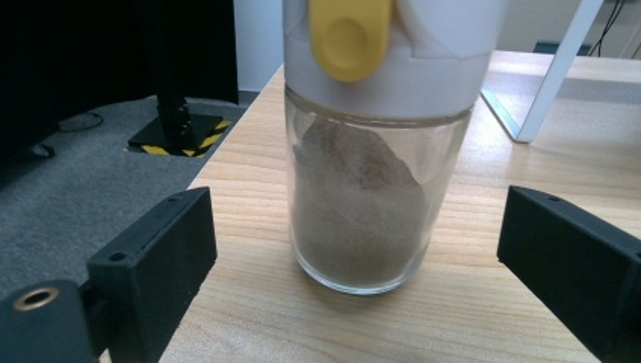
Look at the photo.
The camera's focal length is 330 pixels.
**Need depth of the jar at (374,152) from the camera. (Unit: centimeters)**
8.4 cm

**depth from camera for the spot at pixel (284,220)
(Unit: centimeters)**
15.7 cm

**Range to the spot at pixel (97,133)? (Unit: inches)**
53.6 in

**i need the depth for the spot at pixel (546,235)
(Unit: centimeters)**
7.7 cm

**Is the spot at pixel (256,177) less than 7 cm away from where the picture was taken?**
No

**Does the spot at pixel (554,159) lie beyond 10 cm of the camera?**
Yes

